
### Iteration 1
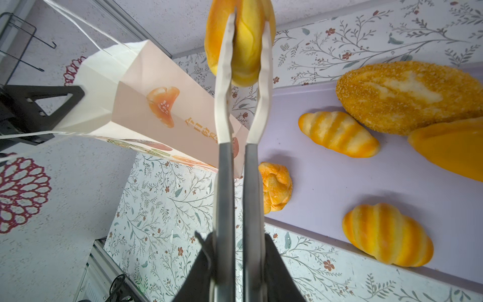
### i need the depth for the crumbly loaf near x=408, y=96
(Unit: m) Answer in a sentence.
From where the picture was taken, the crumbly loaf near x=408, y=96 is about 0.221 meters away.


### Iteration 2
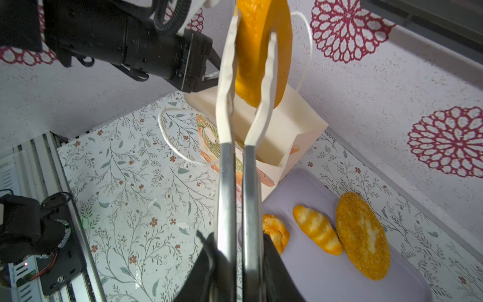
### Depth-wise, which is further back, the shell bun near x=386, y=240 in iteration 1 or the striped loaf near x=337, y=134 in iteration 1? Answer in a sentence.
Of the shell bun near x=386, y=240 in iteration 1 and the striped loaf near x=337, y=134 in iteration 1, the more distant from the viewpoint is the striped loaf.

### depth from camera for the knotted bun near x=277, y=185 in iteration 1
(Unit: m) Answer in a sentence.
From where the picture was taken, the knotted bun near x=277, y=185 in iteration 1 is about 0.288 meters away.

